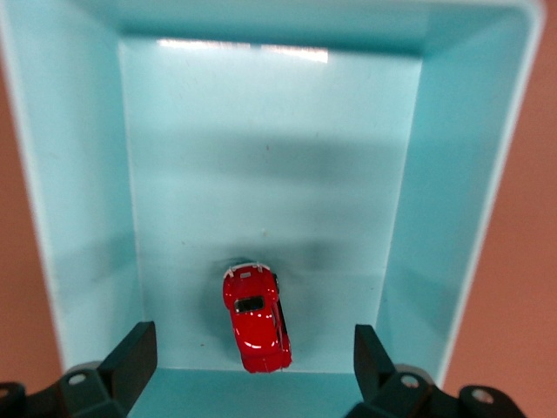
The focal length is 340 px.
- How wide should I open the fingers to get around the glossy red beetle toy?
A) 1.6 inches
B) 2.8 inches
- A
- Distance, the box at (322, 141) to the glossy red beetle toy at (250, 286)?
A) 17.6 inches
B) 11.5 inches
C) 5.0 inches
D) 7.6 inches
- C
- What's the camera's distance to the box?
A) 18.4 inches
B) 10.3 inches
- B
- What is the true length of the glossy red beetle toy, not its size in pixels?
A) 1.5 inches
B) 0.9 inches
C) 3.5 inches
D) 2.3 inches
- C
